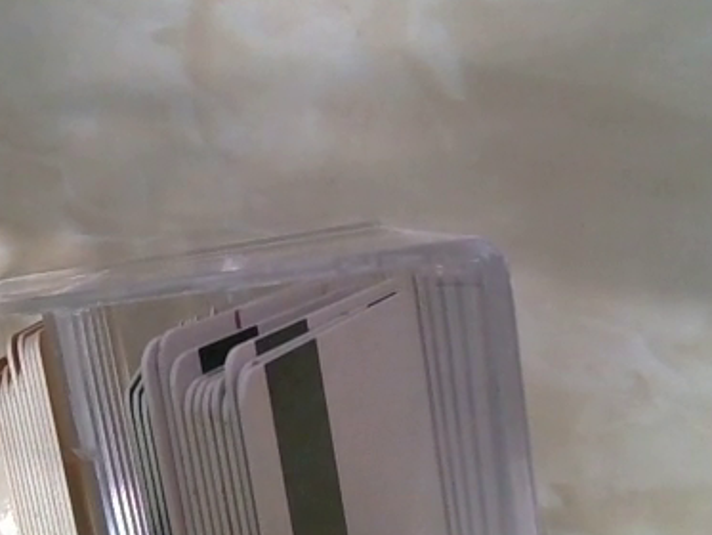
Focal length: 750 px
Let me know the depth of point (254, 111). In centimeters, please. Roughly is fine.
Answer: 15 cm
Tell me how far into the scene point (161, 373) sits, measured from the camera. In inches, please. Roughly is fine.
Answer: 3 in
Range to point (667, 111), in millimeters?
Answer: 138 mm
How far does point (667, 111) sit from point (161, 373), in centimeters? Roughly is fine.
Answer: 10 cm
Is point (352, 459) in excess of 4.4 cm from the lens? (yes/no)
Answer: yes
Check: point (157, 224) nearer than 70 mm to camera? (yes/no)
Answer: no
